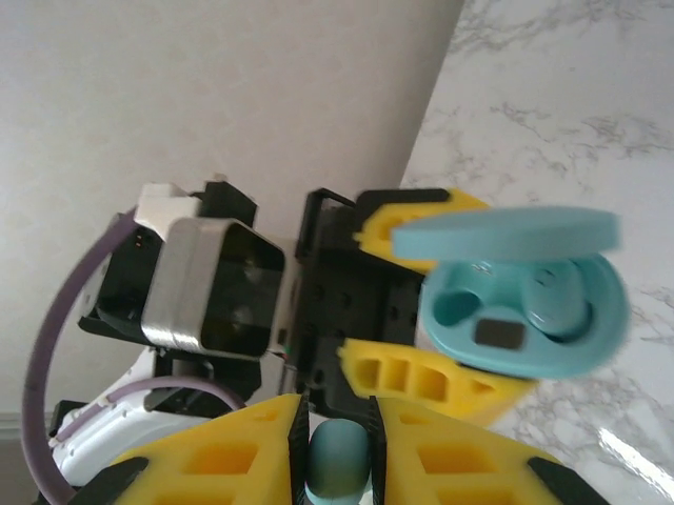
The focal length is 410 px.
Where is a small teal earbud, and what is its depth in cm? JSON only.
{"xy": [338, 472], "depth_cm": 8.0}
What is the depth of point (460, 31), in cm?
62.3
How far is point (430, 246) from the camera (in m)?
0.109
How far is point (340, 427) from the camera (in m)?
0.087
